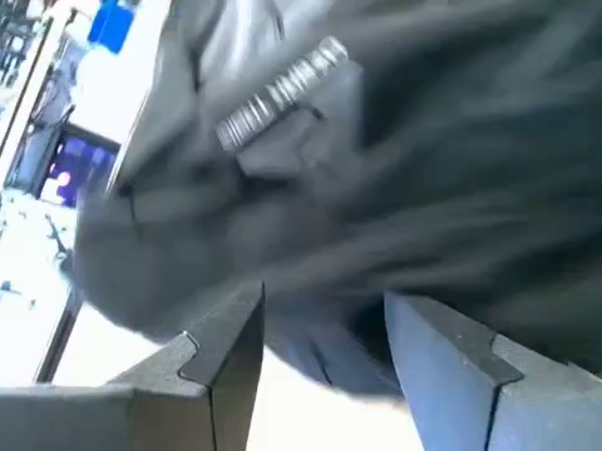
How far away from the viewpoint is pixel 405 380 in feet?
0.295

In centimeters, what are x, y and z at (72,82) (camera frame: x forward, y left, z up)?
(240.1, 138.3, 86.7)

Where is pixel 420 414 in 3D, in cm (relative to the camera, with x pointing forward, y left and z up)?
(8.3, -2.4, -3.9)

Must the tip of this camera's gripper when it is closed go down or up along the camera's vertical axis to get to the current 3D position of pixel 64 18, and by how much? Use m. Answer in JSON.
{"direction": "up", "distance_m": 1.167}

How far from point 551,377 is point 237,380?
49 millimetres

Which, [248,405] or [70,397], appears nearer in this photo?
[70,397]

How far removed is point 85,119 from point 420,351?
2.977m

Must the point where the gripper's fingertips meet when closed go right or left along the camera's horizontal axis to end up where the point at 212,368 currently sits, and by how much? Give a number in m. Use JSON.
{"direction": "left", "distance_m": 0.020}

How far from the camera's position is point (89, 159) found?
8.099 feet

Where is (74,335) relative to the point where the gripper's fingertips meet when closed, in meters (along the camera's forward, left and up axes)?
(0.415, 0.307, -0.125)

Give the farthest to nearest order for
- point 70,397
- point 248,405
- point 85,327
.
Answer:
1. point 85,327
2. point 248,405
3. point 70,397

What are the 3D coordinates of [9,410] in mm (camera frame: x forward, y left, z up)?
(33, 25, -16)

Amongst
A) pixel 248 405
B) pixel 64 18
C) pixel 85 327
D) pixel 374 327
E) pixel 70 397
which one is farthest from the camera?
pixel 64 18

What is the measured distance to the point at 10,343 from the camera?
8.918 ft

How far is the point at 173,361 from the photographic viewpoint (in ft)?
0.202

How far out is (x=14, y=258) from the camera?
8.697 feet

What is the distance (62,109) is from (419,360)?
2.790 meters

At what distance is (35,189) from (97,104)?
70.6 cm

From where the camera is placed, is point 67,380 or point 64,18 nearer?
point 67,380

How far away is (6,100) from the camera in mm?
2342

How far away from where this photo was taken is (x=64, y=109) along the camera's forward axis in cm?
237.0

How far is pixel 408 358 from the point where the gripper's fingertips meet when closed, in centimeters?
2.8

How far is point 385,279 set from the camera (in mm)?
109

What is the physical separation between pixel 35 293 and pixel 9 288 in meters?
0.161

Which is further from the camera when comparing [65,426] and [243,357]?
[243,357]

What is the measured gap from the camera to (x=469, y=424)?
0.216ft
